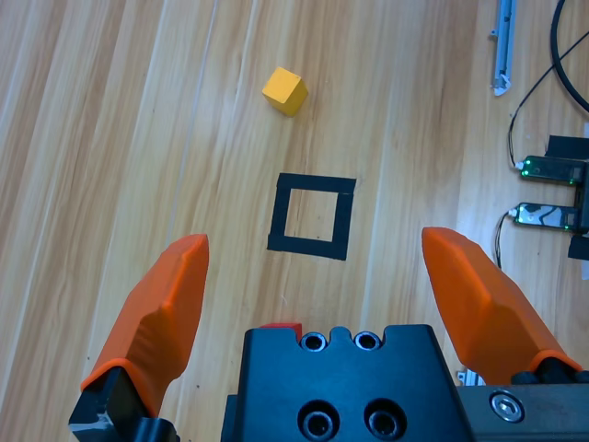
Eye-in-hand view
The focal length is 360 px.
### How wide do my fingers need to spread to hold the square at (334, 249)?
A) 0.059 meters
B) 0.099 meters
B

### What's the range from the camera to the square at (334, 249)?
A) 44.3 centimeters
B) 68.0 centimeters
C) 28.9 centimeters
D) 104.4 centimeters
A

